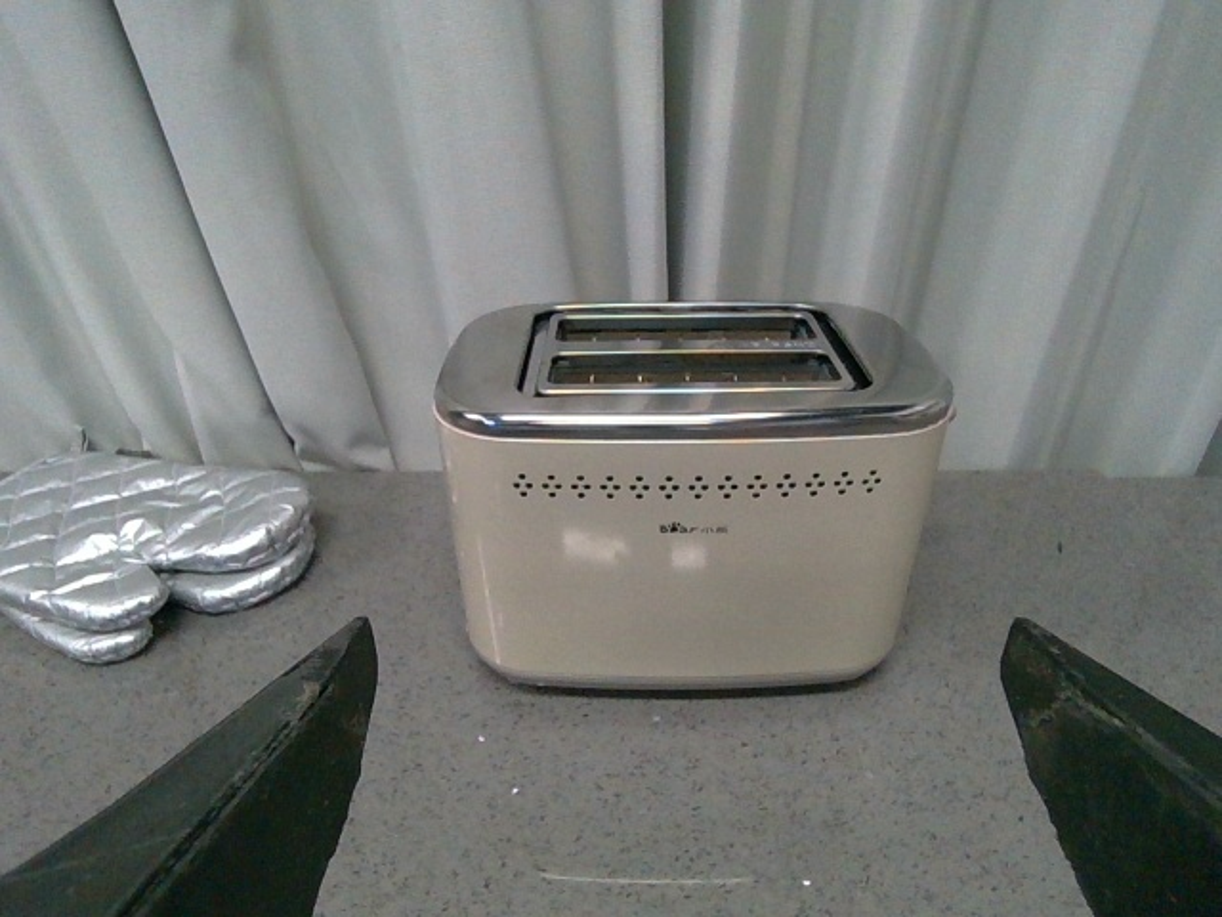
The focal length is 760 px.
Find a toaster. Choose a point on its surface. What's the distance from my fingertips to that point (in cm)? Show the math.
Where the fingertips would meet: pixel (671, 638), depth: about 10.0 cm
Toaster: pixel (690, 486), depth: about 34.7 cm
Forward = object depth - fingertip depth = 34.7 - 10.0 = 24.7 cm
Right of the fingertips: about 2.8 cm
Down from the fingertips: about -1.4 cm
Distance = sqrt(forward^2 + right^2 + down^2) = sqrt(24.7^2 + 2.8^2 + (-1.4)^2) = 24.9 cm
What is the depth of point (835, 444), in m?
0.334
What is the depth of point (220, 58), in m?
0.469
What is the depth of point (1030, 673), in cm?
9.3
